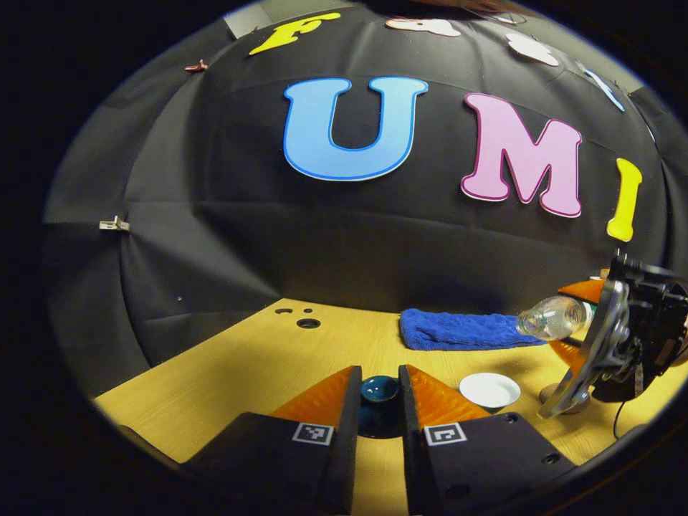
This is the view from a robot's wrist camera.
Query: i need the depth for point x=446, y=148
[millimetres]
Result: 392 mm.
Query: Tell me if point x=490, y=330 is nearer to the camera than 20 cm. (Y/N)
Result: N.
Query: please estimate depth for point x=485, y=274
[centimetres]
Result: 46.3 cm.
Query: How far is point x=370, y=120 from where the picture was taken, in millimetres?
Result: 399 mm.
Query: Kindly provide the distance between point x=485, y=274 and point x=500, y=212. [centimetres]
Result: 16.7 cm.
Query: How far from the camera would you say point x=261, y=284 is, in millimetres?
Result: 642 mm.
